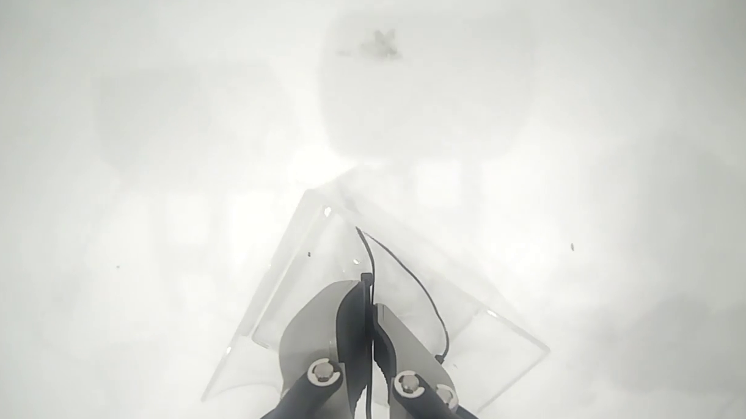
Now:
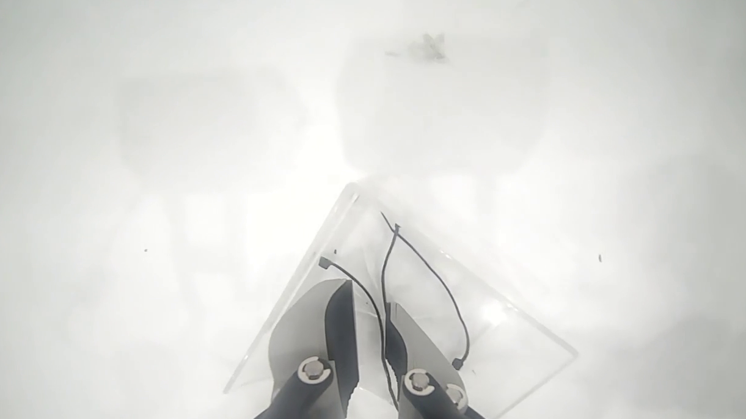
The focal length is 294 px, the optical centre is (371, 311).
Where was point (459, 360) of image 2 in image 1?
[441, 356]
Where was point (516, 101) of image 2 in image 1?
[476, 93]
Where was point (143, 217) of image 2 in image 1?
[114, 233]
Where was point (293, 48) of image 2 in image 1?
[246, 55]
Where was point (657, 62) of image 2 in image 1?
[620, 43]
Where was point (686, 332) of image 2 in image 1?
[666, 314]
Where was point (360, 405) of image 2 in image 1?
hidden
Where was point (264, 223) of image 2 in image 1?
[234, 232]
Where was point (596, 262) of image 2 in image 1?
[569, 251]
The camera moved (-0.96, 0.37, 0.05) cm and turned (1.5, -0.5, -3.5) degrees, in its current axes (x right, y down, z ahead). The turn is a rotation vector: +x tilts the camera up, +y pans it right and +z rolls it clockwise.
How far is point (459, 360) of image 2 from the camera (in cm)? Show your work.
Match in image 1: (441, 356)
Lens distortion: small
Without the rotation = (441, 356) rotated by (-1.5, 0.5, 3.5) degrees = (441, 368)
Disparity in x = 441 - 459 = -18 px
Pixels from centre = 441 - 371 = 70 px
Depth = (focal length × move right - pixels from centre × move ahead) / disparity = (294 × (-0.96) - 70 × 0.05) / (-18) = (-282.24 - 3.5) / (-18) = -285.74 / (-18) = 15.9 cm
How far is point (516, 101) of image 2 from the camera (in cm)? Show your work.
Match in image 1: (476, 93)
Lens distortion: too large to triangulate
Depth ≈ 10.0 cm
